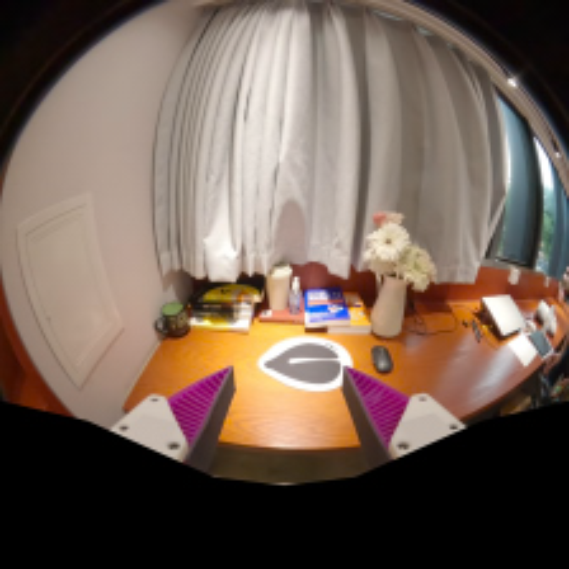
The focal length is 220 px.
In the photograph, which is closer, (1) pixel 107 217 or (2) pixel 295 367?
(1) pixel 107 217

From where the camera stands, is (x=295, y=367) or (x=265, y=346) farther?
(x=265, y=346)

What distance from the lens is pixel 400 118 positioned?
48.9 centimetres

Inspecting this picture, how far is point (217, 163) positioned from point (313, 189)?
326 millimetres

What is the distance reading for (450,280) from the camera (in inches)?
26.68

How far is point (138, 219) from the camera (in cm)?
51.1

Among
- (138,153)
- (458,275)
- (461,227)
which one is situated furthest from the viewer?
(458,275)

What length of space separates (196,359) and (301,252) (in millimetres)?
483

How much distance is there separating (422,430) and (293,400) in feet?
1.585

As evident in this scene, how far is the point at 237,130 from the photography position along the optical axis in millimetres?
480

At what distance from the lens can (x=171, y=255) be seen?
2.220 feet

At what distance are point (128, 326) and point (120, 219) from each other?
0.289 m

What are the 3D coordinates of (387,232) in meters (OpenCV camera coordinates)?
(0.276, -0.139, 0.545)

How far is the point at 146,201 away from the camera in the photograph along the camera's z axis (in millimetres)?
530

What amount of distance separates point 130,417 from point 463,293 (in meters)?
1.244

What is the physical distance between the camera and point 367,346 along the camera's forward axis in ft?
2.143

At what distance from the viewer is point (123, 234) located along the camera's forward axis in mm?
456

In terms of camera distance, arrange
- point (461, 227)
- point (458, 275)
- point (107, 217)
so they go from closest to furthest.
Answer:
1. point (107, 217)
2. point (461, 227)
3. point (458, 275)

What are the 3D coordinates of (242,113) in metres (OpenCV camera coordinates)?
(-0.116, -0.464, 0.462)

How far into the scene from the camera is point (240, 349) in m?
0.648

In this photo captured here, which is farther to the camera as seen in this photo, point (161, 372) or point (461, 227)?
point (461, 227)

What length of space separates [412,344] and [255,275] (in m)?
0.645

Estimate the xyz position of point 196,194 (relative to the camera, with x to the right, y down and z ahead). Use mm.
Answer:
(-242, -246, 543)
